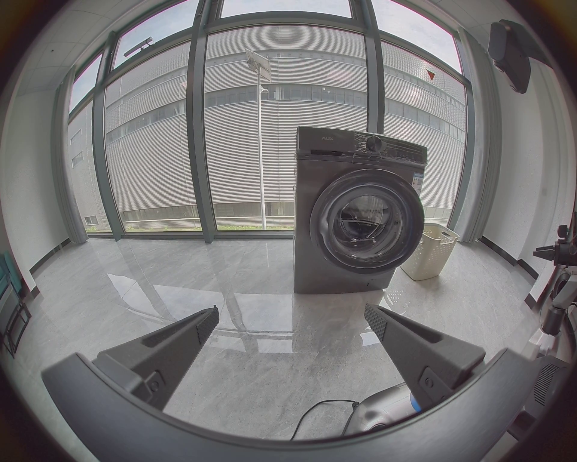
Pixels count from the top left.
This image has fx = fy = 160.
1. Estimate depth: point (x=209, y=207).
52.6 in
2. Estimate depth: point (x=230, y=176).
51.0 in
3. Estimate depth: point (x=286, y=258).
47.2 in
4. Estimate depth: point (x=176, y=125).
41.1 in
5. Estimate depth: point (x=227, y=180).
51.5 in
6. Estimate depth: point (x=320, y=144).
20.1 in
